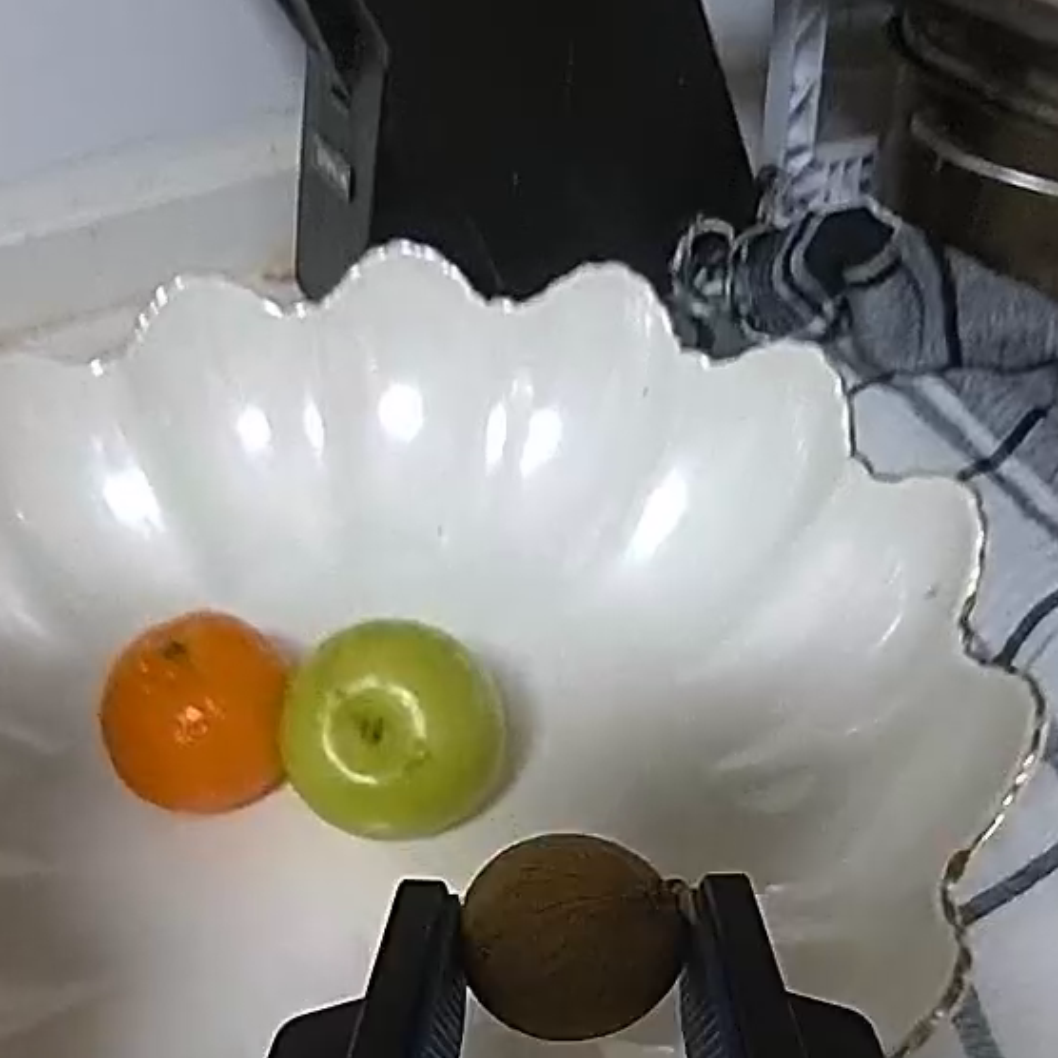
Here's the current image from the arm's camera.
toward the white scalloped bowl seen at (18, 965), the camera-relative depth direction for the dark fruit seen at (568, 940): farther
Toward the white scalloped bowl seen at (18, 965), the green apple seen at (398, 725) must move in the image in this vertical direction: down.
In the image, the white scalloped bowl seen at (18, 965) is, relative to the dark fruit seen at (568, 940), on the left.
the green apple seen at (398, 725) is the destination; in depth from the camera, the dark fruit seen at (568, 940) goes farther
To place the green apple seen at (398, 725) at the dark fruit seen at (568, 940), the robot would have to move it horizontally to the right in the image.
